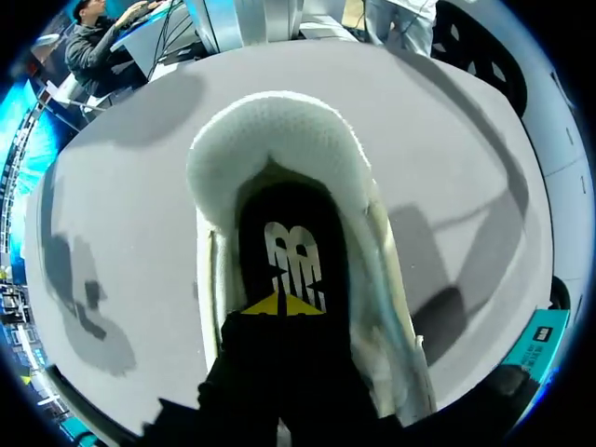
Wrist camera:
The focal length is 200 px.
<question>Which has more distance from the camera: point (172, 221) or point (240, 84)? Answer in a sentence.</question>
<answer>Between point (240, 84) and point (172, 221), the object deeper in the scene is point (240, 84).</answer>
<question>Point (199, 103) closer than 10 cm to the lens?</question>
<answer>No.</answer>
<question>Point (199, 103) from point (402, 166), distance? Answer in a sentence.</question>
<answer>Between point (199, 103) and point (402, 166), the distance is 22.5 cm.</answer>
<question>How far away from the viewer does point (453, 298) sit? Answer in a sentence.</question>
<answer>The range from the camera to point (453, 298) is 14.4 cm.</answer>
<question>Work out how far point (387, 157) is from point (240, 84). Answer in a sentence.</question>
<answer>The estimated distance from point (240, 84) to point (387, 157) is 17.8 cm.</answer>
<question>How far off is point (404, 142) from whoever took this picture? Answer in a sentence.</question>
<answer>Measured from the camera, point (404, 142) is 16.9 cm away.</answer>
